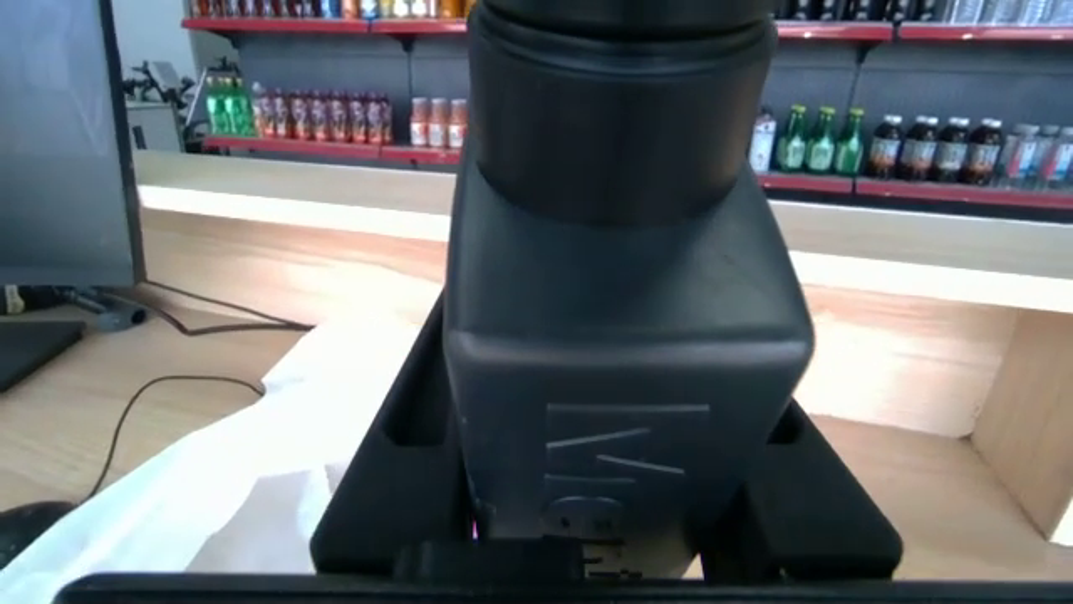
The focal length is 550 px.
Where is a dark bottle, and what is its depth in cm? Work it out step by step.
Position in the image: (889, 136)
Opposite edges: (877, 178), (894, 115)
Size in the image = √((894 - 877)² + (178 - 115)²) = 65 px
Actual size ≈ 17.1 cm
Depth = focal length × actual size / size in the image = 550 × 17.1 / 65 = 144.7 cm
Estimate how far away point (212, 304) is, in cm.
58.1
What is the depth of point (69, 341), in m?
0.528
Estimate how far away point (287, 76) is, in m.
1.907
